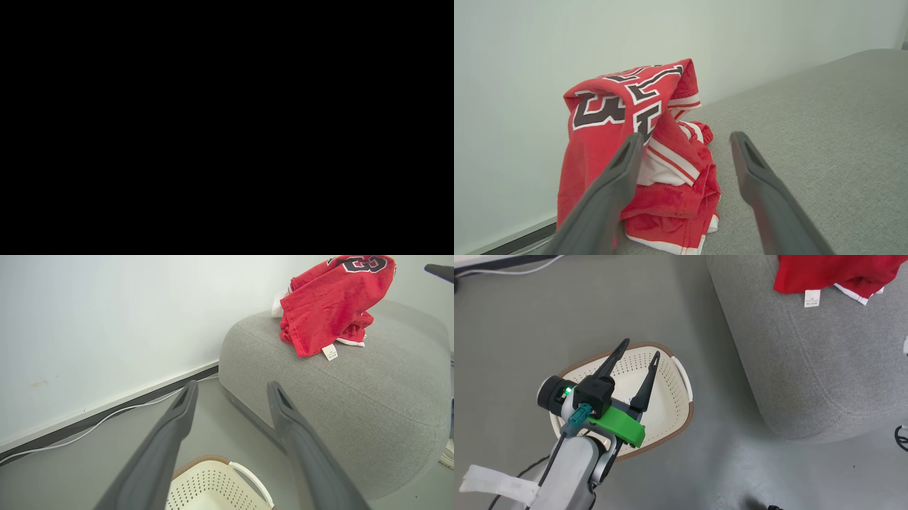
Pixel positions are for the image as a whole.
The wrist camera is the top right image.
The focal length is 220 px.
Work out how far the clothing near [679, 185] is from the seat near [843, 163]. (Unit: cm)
22.2 cm
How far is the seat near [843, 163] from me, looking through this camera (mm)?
286 mm
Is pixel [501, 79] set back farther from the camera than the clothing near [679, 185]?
Yes
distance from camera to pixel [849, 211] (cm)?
22.9 cm
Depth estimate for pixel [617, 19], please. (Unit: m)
0.481 m
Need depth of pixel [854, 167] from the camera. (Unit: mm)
277 mm
